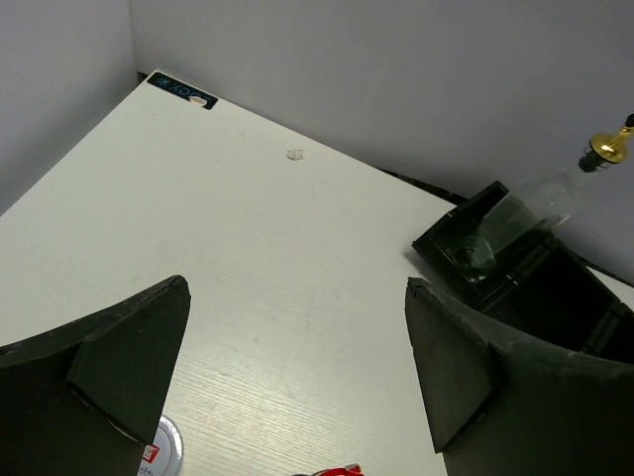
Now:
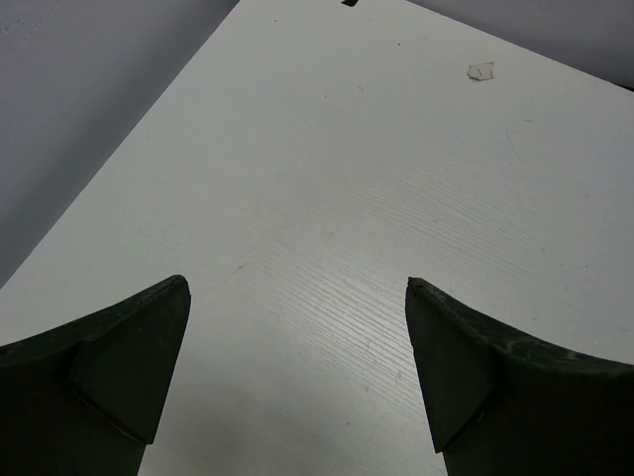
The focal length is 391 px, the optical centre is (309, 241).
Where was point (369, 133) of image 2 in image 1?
[225, 189]
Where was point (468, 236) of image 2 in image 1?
[293, 251]
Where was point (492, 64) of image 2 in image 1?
[302, 151]
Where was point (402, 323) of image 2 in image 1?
[255, 306]
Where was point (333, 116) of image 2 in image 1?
[199, 178]
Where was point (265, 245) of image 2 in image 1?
[155, 262]
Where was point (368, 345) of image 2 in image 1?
[233, 322]
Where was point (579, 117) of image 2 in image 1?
[352, 182]
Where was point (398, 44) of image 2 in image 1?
[241, 135]
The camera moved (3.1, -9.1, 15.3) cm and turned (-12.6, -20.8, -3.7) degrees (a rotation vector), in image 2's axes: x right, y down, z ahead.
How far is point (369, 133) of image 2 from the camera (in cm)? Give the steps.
Same point in image 1: (225, 189)
Lens distortion: small
With the camera's turn undone = (225, 189) rotated by (12.6, 20.8, 3.7) degrees = (375, 97)
Shift in y = 97 - 133 = -36 px
Pixels from centre = 97 - 241 = -144 px
Depth = (focal length * move down - pixels from centre * move ahead) / shift = (391 * (-9.1) - (-144) * 15.3) / (-36) = (-3558.1 - (-2203.2)) / (-36) = -1354.9 / (-36) = 37.6 cm
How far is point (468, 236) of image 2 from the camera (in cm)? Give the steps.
Same point in image 1: (293, 251)
Lens distortion: small
With the camera's turn undone = (293, 251) rotated by (12.6, 20.8, 3.7) degrees = (443, 165)
Shift in y = 165 - 236 = -71 px
Pixels from centre = 165 - 241 = -76 px
Depth = (focal length * move down - pixels from centre * move ahead) / shift = (391 * (-9.1) - (-76) * 15.3) / (-71) = (-3558.1 - (-1162.8)) / (-71) = -2395.3 / (-71) = 33.7 cm
